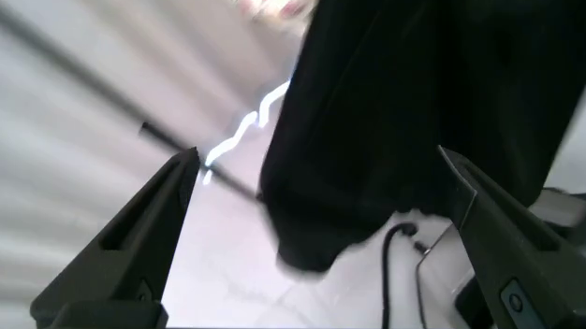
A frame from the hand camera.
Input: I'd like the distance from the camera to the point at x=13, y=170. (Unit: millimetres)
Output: 996 mm
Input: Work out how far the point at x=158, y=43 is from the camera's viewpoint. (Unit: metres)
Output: 1.092 m
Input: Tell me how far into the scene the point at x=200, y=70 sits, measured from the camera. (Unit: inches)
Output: 49.0 in
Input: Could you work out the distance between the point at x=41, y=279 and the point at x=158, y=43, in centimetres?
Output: 103.7 cm
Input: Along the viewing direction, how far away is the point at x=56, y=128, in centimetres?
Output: 102.5 cm
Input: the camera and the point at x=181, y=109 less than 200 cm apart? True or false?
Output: True
